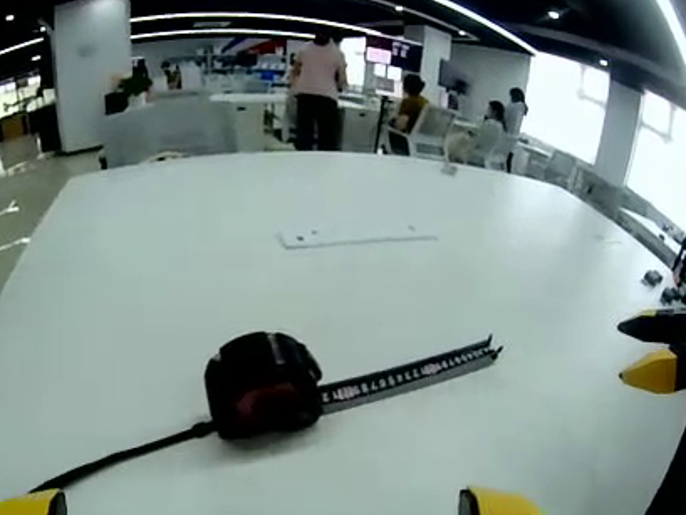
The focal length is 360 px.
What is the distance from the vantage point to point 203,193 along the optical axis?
69.5 centimetres

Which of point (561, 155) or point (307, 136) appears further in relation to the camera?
point (561, 155)

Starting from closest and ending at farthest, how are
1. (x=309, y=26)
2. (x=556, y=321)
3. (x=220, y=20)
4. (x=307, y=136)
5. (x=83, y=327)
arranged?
1. (x=83, y=327)
2. (x=556, y=321)
3. (x=307, y=136)
4. (x=220, y=20)
5. (x=309, y=26)

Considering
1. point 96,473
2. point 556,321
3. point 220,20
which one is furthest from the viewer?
point 220,20

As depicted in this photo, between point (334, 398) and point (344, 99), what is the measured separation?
3.984m

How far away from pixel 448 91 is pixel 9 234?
16.531 feet

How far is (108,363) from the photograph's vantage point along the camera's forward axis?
0.287 m

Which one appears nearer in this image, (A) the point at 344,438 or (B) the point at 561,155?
(A) the point at 344,438

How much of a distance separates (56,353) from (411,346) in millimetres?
398

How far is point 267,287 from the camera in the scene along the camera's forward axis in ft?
1.436

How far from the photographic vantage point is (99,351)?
29.7cm

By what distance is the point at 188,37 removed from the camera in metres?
5.151

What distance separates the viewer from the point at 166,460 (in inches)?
8.60

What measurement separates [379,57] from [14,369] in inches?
162.69

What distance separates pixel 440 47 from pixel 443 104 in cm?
320.0

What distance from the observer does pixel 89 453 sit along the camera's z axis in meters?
0.201

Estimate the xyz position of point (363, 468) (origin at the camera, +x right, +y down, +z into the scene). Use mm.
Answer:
(22, 165, 247)

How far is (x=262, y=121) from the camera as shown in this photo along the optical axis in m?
3.089

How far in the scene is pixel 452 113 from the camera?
10.119ft

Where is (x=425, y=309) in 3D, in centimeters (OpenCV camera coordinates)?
(10.8, 6.4, 45.3)

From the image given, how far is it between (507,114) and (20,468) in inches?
177.41

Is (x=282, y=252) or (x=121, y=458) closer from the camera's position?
(x=121, y=458)

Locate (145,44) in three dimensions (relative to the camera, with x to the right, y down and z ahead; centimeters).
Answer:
(-319.5, -403.7, 483.7)
